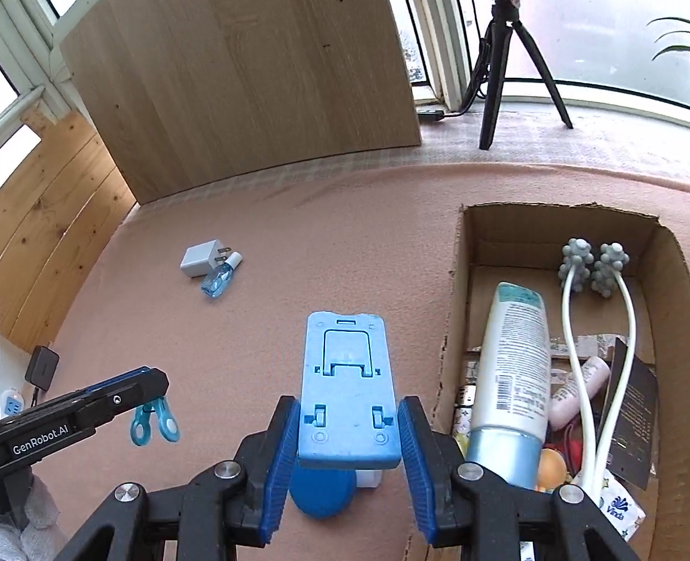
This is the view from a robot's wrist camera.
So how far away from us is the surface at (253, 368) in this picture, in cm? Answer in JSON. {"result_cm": 27}
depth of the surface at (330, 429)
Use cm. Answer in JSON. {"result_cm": 11}
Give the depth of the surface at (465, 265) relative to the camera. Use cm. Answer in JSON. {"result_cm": 23}
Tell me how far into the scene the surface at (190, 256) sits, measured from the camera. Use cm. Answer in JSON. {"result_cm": 37}
